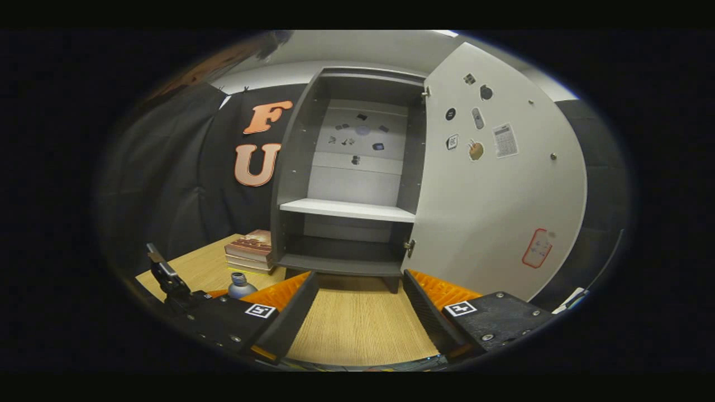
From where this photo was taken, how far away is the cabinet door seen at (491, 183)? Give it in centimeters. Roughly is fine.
Estimated at 17 cm.

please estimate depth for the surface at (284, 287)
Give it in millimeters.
About 106 mm.

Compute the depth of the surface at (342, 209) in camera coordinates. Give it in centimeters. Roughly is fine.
It's roughly 42 cm from the lens.

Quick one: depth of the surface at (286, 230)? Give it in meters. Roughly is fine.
Estimated at 0.46 m.

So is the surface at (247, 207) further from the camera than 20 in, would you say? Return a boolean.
True

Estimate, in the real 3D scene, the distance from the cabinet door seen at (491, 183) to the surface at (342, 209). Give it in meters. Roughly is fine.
Close to 0.33 m.

